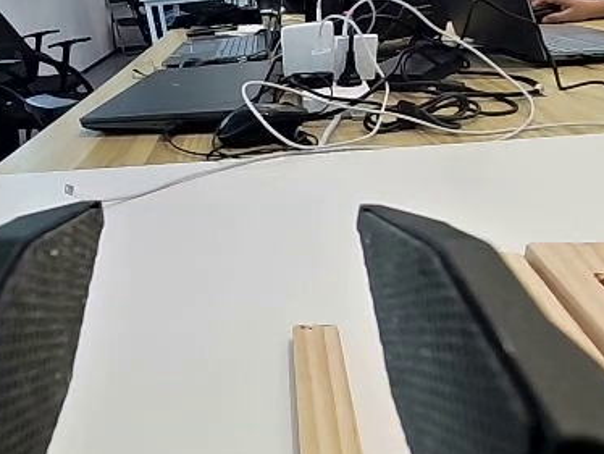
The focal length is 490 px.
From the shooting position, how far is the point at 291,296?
0.978 feet

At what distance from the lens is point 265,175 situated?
461 millimetres

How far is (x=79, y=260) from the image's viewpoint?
0.275 ft

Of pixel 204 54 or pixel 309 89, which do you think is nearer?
pixel 309 89

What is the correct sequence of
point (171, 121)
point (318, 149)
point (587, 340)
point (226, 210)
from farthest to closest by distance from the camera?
point (171, 121) > point (318, 149) > point (226, 210) > point (587, 340)

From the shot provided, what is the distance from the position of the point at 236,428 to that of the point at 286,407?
25 millimetres

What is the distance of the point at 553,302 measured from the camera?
262mm

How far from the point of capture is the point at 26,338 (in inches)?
2.57

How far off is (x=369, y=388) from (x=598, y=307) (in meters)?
0.113

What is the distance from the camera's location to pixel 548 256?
0.292 metres

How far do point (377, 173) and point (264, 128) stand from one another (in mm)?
158

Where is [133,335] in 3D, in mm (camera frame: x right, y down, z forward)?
(-95, 61, 267)

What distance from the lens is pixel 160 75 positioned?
84.9 centimetres

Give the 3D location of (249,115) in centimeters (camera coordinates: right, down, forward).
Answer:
(-6.1, -12.9, 55.6)

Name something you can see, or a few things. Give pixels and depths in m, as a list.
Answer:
- short dark-tipped wooden bar (333, 449): 0.200 m

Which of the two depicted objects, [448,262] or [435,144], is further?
[435,144]

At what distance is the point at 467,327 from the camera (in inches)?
2.62

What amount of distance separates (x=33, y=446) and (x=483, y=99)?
27.70 inches
